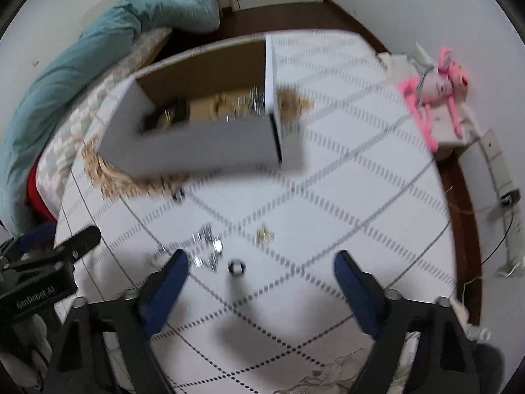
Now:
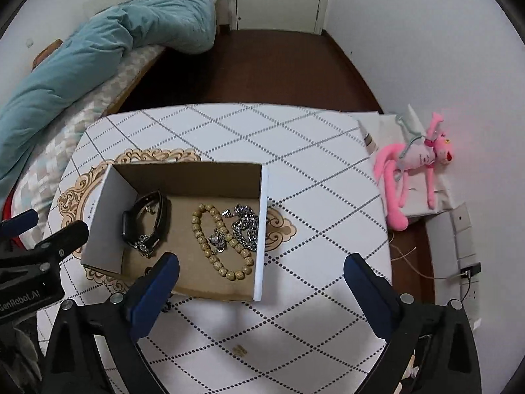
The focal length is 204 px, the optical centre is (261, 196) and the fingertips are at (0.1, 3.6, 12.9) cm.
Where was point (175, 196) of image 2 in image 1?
[193, 99]
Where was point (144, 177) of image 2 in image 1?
[162, 83]
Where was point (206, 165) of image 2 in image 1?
[215, 55]
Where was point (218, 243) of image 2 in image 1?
[236, 120]
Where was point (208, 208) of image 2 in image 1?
[223, 98]
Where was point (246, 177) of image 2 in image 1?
[253, 59]
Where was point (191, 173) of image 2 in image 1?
[204, 64]
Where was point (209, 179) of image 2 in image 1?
[220, 69]
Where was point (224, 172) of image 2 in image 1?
[232, 57]
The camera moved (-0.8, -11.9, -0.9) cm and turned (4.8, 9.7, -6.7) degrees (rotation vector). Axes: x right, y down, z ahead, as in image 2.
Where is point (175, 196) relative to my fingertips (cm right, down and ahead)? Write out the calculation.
Match in image 1: (193, 99)
Lens distortion: too large to triangulate
Estimated depth ≈ 24.1 cm
Right of the camera ≈ -10.7 cm
Down from the camera ≈ 0.0 cm
From the fingertips = (right, down, depth) − fingertips = (-10.7, 0.0, 24.1) − (0.1, 3.6, 12.9) = (-10.8, -3.6, 11.2) cm
Between the fingers? no
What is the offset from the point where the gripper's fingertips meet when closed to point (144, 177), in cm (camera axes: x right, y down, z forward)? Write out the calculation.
Match in image 1: (162, 83)
Lens distortion: too large to triangulate
Estimated depth ≈ 20.6 cm
Right of the camera ≈ -13.4 cm
Down from the camera ≈ -2.3 cm
From the fingertips = (right, down, depth) − fingertips = (-13.4, -2.3, 20.6) − (0.1, 3.6, 12.9) = (-13.5, -5.9, 7.7) cm
Between the fingers? no
